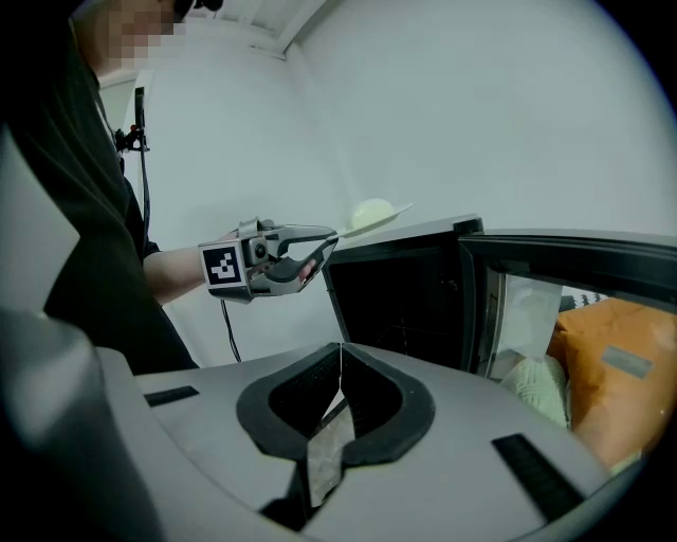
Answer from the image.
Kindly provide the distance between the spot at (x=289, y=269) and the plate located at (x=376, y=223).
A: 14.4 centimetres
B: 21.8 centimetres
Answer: A
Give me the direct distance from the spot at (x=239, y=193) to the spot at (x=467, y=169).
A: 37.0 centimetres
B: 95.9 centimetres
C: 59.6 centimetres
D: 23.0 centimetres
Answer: B
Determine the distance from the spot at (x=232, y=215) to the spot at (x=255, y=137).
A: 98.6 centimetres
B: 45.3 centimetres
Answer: B
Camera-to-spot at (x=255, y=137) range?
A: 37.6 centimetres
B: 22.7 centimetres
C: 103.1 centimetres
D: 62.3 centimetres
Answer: D
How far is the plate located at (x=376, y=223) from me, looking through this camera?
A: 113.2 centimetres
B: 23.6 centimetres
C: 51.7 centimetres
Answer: B
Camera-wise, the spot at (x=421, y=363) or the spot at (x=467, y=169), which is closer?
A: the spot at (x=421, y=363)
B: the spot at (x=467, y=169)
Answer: A
